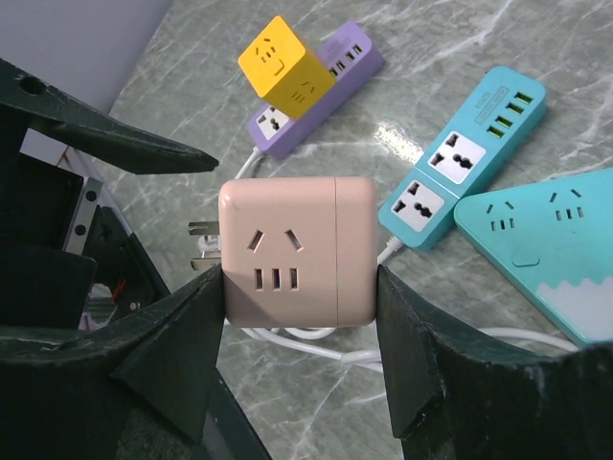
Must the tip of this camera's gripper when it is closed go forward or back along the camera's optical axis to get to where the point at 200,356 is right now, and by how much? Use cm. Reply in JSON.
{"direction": "back", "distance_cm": 3.4}

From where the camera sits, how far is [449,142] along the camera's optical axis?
0.308 metres

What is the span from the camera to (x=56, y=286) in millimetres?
189

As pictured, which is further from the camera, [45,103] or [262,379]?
[262,379]

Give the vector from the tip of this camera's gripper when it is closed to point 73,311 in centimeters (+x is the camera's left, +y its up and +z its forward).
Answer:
(12.0, -2.6, 4.6)

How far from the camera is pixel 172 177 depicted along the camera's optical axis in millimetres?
528

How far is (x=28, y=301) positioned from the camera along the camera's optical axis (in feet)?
0.585

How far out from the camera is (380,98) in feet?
1.246

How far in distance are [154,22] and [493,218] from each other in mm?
637

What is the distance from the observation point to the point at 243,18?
0.503 m

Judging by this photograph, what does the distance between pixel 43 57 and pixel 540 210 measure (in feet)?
2.306

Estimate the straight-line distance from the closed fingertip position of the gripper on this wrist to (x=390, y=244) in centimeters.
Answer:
20.3

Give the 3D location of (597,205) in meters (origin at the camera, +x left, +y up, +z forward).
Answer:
(-0.189, 0.015, 0.248)

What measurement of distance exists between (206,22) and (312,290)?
1.774 feet

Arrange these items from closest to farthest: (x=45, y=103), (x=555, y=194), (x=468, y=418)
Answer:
(x=468, y=418) → (x=45, y=103) → (x=555, y=194)

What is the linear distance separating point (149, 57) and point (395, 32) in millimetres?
418

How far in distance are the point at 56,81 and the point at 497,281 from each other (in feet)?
2.306

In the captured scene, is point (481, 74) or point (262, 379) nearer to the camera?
point (481, 74)

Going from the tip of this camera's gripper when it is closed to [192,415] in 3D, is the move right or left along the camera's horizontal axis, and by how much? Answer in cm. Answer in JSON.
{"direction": "left", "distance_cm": 3.0}

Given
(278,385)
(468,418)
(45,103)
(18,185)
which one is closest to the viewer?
(468,418)

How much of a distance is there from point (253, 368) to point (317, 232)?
0.324 metres

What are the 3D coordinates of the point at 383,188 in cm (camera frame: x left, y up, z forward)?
(-6.7, 3.8, 36.4)

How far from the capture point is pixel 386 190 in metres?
0.362

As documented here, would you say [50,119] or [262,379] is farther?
[262,379]

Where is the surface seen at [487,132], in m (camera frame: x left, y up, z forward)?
(-0.136, 0.074, 0.294)

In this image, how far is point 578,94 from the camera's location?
0.292 metres

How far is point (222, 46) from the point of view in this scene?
0.515 meters
